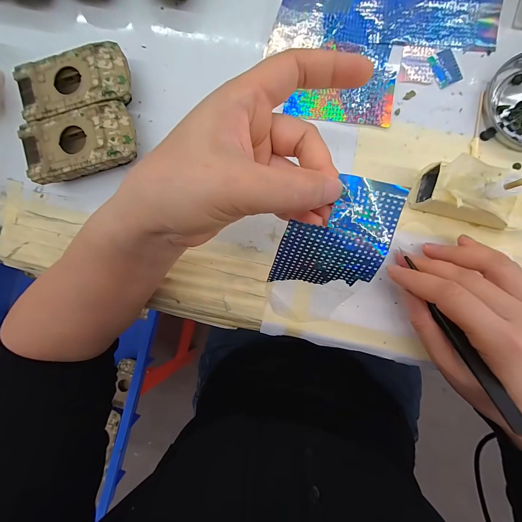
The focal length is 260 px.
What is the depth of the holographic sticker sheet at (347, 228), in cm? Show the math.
Edge pixels: (358, 176), (321, 284)
Physical span ≈ 6.8 cm
Span in pixels = sqrt((358 - 321)^2 + (284 - 176)^2) = 114 px
Distance = focal length * physical span / span in pixels = 260 * 6.8 / 114 = 15.5 cm
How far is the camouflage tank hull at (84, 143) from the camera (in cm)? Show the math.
Edge pixels: (25, 158), (133, 126)
Physical span ≈ 10.2 cm
Span in pixels = sqrt((133 - 25)^2 + (158 - 126)^2) = 113 px
Distance = focal length * physical span / span in pixels = 260 * 10.2 / 113 = 23.5 cm
